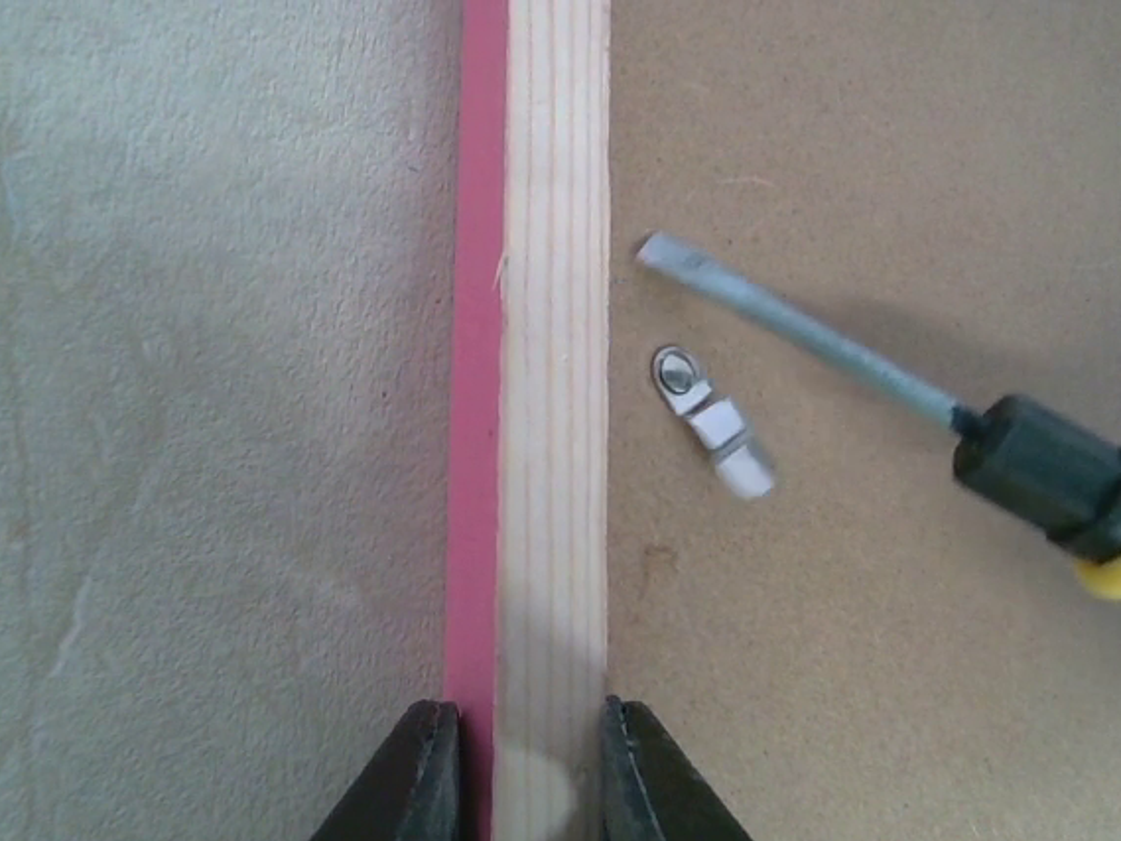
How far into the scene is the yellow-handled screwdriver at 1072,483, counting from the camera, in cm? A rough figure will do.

9

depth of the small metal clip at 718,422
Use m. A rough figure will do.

0.11

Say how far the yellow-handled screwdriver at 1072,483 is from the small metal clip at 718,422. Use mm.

42

